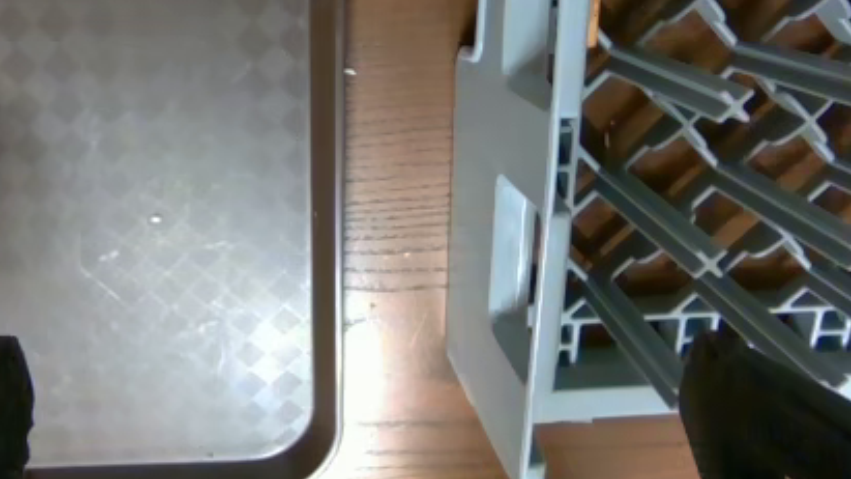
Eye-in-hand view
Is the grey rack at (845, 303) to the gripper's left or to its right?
right
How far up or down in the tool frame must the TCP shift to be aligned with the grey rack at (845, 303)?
down 0.114 m
